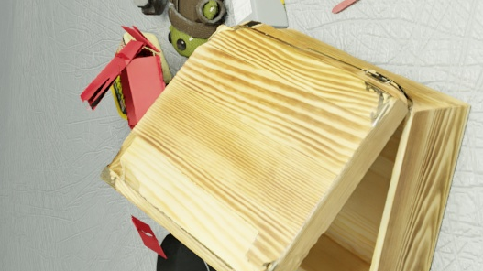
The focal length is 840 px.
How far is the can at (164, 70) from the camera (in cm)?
150.7
